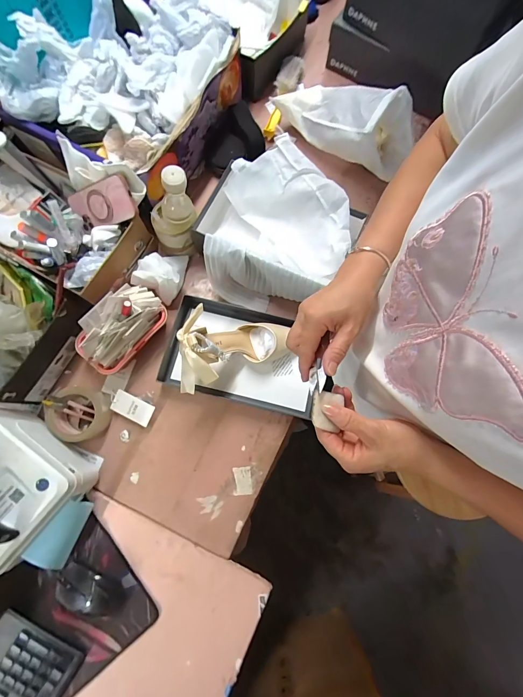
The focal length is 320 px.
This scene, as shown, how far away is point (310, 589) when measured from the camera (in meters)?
1.11

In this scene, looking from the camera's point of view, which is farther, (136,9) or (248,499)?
(136,9)

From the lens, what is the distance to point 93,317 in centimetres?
56.6

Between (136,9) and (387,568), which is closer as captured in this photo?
(136,9)

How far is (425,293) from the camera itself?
279mm

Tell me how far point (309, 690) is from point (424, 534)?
0.69 metres

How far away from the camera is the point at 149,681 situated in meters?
0.53

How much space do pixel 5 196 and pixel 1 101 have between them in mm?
155

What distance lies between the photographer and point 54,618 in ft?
1.75

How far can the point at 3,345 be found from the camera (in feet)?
1.58

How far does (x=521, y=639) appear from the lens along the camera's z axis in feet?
3.69

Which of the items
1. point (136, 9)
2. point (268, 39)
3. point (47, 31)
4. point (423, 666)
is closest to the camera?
point (47, 31)

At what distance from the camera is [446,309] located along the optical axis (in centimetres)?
26.5

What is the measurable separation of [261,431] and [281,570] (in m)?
0.77

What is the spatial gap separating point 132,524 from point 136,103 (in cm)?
77.1

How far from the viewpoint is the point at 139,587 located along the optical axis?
1.836ft

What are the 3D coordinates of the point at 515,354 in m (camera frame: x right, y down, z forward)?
(0.176, 0.004, 0.221)

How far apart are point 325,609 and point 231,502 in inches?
33.19

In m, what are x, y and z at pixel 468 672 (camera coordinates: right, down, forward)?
(0.705, 1.105, 1.091)

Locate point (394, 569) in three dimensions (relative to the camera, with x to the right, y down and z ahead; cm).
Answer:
(48.9, 81.5, 118.1)

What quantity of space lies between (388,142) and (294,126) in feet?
0.70

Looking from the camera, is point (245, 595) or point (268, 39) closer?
point (245, 595)

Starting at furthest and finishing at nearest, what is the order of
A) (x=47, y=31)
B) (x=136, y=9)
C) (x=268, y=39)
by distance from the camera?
(x=268, y=39) → (x=136, y=9) → (x=47, y=31)
